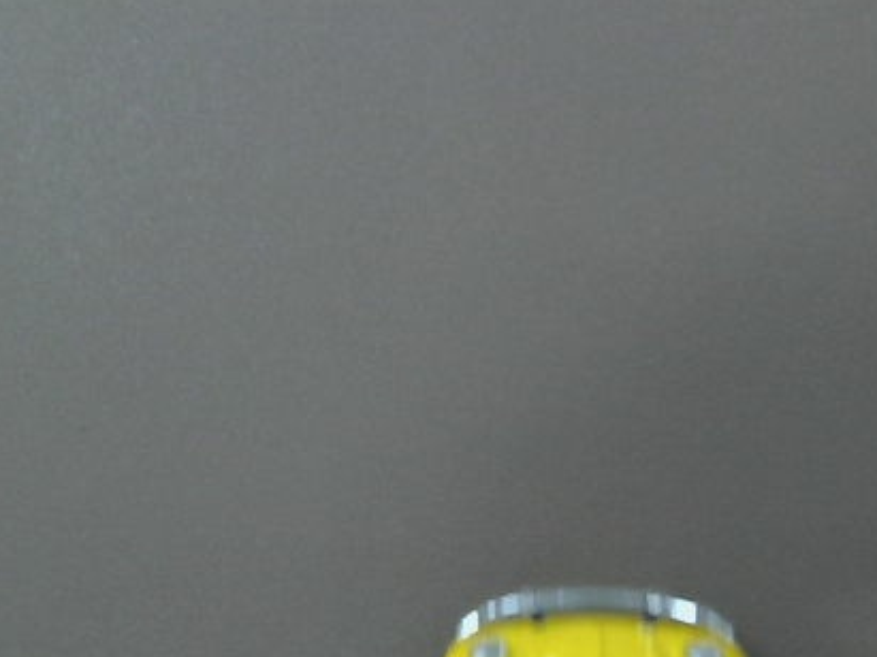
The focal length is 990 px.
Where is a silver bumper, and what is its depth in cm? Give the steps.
Location: (577, 606)
Endpoints: (468, 612), (722, 614)
Span in pixels = √((722 - 468)² + (614 - 612)²) = 254 px
Real span ≈ 4.2 cm
Distance = focal length × real span / span in pixels = 990 × 4.2 / 254 = 16.4 cm
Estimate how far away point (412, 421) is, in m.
0.171
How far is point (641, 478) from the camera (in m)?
0.169
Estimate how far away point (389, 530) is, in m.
0.168
